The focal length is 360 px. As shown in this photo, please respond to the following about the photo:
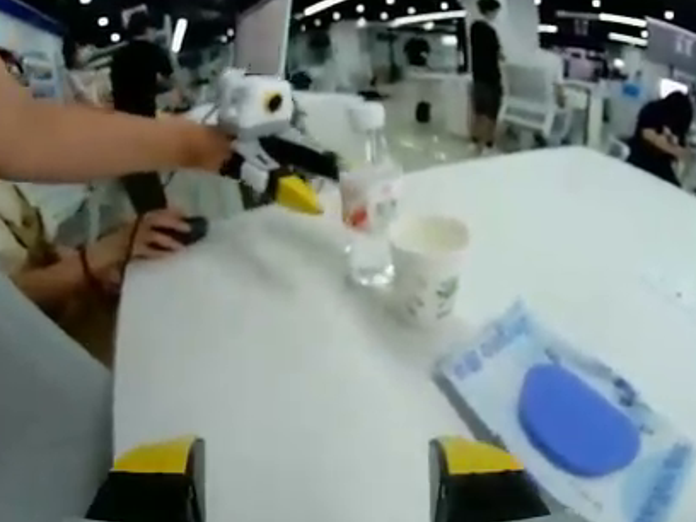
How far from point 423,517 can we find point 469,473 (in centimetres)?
12.9

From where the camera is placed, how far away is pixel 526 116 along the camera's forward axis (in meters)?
2.545

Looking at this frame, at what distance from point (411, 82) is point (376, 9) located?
1.195 meters

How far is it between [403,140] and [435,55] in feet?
5.267

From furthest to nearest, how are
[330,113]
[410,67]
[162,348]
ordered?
[410,67] → [330,113] → [162,348]

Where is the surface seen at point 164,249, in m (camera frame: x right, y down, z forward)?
(-0.258, -0.019, 0.467)

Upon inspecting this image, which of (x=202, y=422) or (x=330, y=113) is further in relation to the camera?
(x=330, y=113)

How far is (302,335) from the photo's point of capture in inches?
12.39

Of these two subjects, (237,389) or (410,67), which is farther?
(410,67)

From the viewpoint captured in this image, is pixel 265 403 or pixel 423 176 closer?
pixel 265 403

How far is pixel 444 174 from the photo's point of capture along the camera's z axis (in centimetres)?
66.8

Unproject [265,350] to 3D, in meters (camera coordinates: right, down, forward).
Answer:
(-0.071, 0.077, 0.299)

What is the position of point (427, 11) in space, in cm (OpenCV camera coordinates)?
(117.9, -347.2, 408.4)

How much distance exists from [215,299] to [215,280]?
3.8 cm

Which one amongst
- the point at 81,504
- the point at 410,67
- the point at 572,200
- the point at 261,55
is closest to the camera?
the point at 81,504

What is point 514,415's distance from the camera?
0.713 feet

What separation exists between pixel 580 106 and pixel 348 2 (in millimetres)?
3315

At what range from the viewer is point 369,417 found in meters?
0.236

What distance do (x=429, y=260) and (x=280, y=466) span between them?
0.590ft

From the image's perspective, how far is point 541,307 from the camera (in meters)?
0.321

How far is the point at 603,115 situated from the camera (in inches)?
107.18

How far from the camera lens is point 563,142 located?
273.2 centimetres

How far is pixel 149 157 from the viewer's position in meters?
0.348
